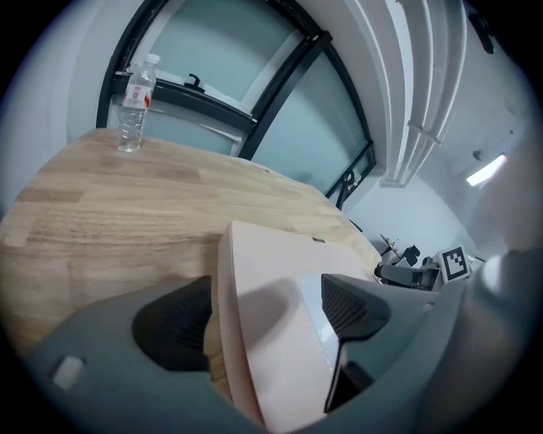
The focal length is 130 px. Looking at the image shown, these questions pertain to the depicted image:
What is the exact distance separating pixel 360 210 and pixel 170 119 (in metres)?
4.114

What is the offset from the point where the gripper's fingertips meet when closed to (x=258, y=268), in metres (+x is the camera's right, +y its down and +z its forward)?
(-0.021, -0.001, 0.010)

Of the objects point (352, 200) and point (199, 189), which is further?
point (352, 200)

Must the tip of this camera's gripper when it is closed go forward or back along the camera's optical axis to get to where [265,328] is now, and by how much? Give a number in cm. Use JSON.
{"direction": "back", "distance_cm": 3.2}

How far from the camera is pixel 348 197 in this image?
264.9cm

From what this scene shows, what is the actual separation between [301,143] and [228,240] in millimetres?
1266

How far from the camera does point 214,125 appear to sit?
66.6 cm

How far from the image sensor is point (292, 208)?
43.2cm

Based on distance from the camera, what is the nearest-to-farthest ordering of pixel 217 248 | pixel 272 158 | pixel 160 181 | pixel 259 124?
1. pixel 217 248
2. pixel 160 181
3. pixel 259 124
4. pixel 272 158

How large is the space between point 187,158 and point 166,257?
0.307m

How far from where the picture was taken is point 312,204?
61.9 cm

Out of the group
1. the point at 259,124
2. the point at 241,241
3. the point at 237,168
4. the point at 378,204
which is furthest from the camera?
the point at 378,204

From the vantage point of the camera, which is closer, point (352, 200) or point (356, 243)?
point (356, 243)

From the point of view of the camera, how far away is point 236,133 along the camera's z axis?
2.527 feet

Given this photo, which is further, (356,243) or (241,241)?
(356,243)

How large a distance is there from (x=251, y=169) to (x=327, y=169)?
148.6 centimetres

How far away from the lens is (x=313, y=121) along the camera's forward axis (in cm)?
98.5

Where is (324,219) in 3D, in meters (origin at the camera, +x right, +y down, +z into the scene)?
(0.236, 0.022, 0.543)

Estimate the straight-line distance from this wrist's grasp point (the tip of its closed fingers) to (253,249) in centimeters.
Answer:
4.1

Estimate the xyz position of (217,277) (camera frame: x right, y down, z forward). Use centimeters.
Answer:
(-6.5, 7.7, 14.0)

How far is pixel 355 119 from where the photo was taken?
1183mm

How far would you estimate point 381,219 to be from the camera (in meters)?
2.798

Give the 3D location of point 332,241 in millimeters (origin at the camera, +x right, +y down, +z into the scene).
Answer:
(211, 91, 415)

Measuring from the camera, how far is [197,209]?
8.04 inches

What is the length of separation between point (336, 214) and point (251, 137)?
753 mm

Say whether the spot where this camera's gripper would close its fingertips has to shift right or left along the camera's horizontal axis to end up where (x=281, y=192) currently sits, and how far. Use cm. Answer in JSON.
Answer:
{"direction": "right", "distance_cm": 3.1}

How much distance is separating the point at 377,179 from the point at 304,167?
2.068 m
